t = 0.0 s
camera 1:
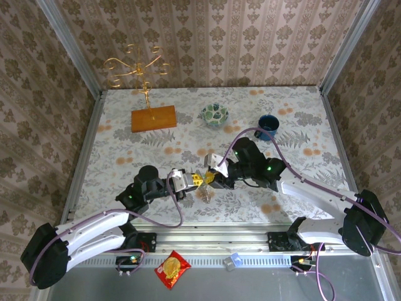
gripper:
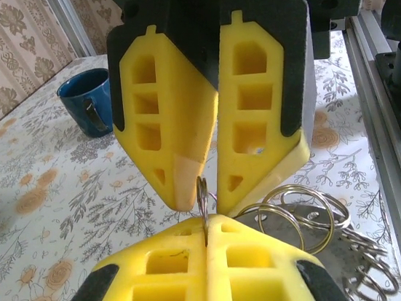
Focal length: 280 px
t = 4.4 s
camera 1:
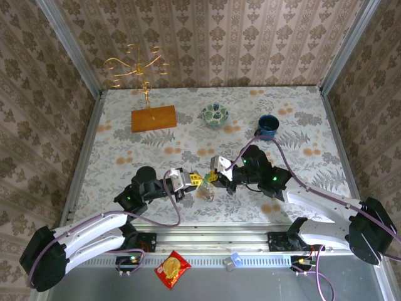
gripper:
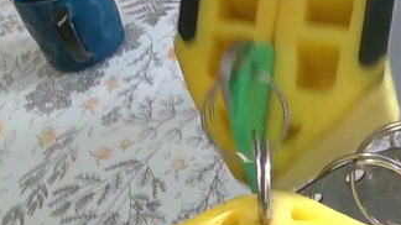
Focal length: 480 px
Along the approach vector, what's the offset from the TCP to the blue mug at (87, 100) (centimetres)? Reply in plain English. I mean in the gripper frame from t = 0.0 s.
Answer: Roughly 32.3 cm.
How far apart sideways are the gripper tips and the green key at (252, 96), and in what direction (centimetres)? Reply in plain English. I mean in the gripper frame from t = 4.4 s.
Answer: For the green key at (252, 96): 0.3 cm to the left.
